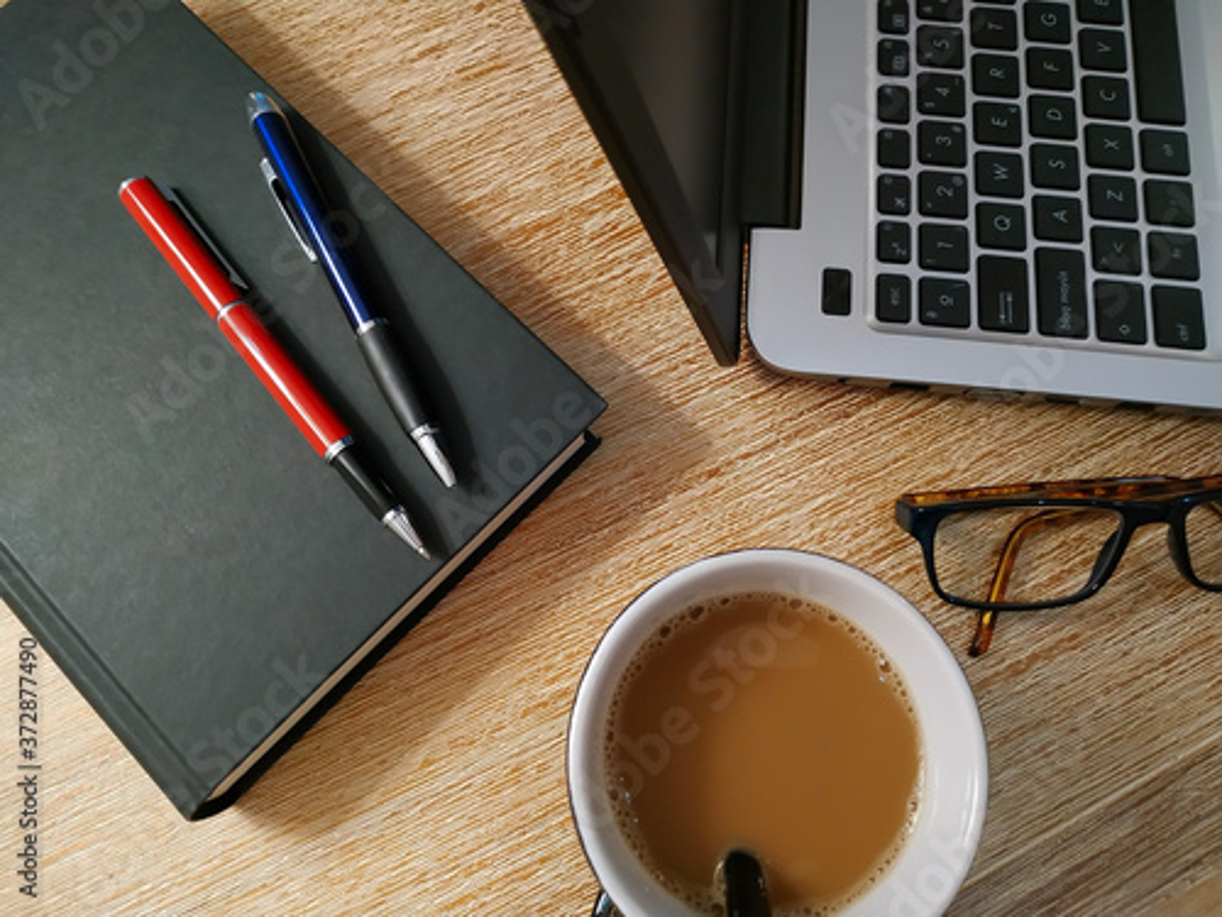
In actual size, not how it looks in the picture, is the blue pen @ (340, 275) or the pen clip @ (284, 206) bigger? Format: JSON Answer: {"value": "blue pen"}
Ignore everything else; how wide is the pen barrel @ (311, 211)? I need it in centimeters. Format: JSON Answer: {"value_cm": 1.0}
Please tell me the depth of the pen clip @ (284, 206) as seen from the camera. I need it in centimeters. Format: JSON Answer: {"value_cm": 44.8}
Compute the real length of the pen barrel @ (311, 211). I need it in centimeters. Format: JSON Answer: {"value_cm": 7.0}
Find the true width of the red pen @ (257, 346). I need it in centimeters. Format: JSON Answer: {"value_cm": 1.1}
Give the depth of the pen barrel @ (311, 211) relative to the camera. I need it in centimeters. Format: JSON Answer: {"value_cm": 44.2}
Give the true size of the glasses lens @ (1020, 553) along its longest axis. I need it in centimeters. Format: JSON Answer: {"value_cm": 5.6}
